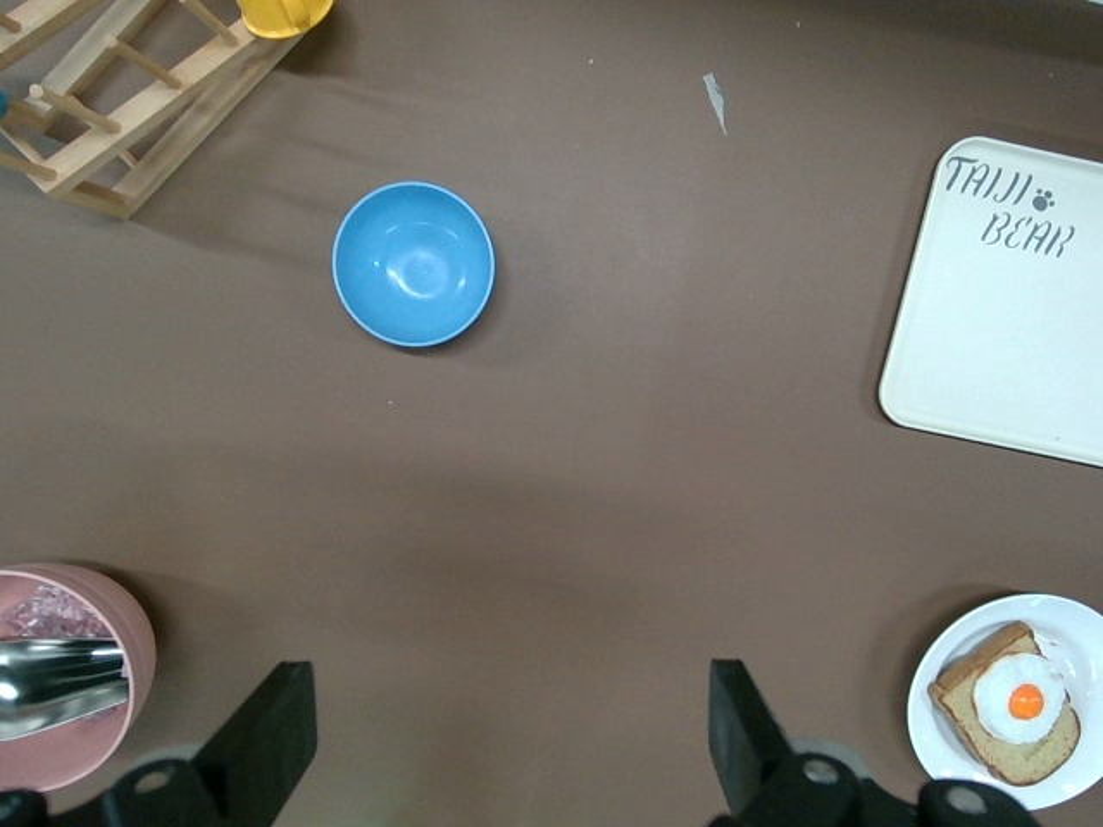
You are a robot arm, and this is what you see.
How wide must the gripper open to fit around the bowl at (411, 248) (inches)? I'd estimate 5.3 inches.
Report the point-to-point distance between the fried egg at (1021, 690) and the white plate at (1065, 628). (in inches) Around 2.9 inches, point to point.
